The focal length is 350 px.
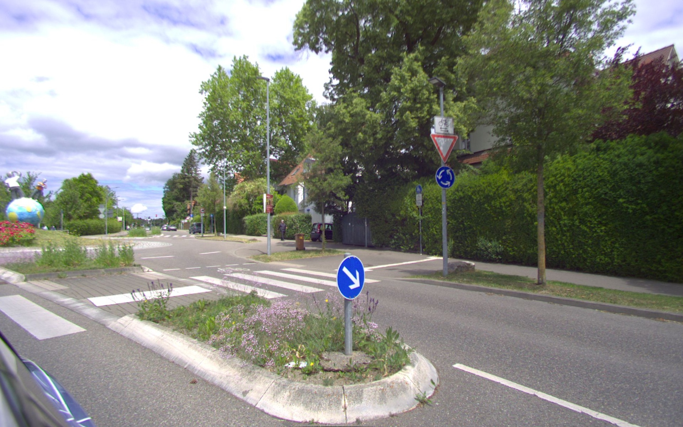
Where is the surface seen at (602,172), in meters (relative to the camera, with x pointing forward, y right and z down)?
(10.16, 7.61, -1.10)

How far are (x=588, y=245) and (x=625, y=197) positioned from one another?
1627 mm

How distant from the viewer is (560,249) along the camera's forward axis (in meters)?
11.0

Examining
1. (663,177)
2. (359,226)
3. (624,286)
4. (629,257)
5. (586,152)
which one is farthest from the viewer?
(359,226)

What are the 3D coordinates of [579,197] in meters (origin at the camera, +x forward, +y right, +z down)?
(10.66, 7.31, -0.43)

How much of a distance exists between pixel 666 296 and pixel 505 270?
4471 millimetres

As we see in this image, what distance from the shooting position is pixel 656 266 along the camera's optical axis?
9.03 m

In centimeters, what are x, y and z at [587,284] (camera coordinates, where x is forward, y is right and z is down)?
(864, 613, 172)

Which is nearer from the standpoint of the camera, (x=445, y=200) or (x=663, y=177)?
(x=663, y=177)

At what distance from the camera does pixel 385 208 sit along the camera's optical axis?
1863 centimetres

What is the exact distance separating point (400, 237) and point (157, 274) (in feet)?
37.5

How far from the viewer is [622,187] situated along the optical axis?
969cm

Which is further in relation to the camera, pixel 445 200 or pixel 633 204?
pixel 445 200

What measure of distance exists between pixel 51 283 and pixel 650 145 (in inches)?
624

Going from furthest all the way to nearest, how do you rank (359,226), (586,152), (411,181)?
(359,226) → (411,181) → (586,152)

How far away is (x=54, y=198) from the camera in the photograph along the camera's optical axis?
45.9 m

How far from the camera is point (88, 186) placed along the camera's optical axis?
52.8 m

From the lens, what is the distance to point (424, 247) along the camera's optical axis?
16.8 metres

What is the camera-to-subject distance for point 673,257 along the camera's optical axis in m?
8.79

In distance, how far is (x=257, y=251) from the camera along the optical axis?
19817 millimetres

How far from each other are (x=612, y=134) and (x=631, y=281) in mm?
4691

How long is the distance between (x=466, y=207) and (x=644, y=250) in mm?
5920

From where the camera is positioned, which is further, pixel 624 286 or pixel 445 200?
pixel 445 200
